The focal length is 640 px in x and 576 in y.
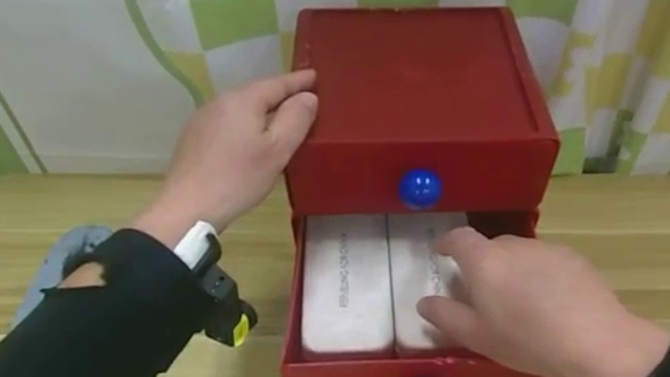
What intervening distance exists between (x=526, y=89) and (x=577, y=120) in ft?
0.79

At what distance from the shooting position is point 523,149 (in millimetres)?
433

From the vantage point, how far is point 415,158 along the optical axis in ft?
1.45

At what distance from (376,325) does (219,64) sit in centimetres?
31.5

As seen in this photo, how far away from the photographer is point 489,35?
537mm

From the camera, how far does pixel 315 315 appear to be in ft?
1.50

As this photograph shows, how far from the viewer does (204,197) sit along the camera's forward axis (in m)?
0.37

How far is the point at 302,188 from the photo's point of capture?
46.5cm

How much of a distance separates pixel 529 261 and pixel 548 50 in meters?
0.34

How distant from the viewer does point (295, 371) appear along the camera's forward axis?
0.41 metres

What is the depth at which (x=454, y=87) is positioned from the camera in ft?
1.57

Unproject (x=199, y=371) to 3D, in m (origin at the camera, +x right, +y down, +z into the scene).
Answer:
(-0.117, 0.173, 0.542)

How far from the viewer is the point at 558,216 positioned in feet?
2.14

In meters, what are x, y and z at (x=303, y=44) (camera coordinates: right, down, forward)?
(-0.024, -0.125, 0.533)

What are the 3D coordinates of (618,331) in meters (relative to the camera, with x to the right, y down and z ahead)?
(0.147, 0.081, 0.316)
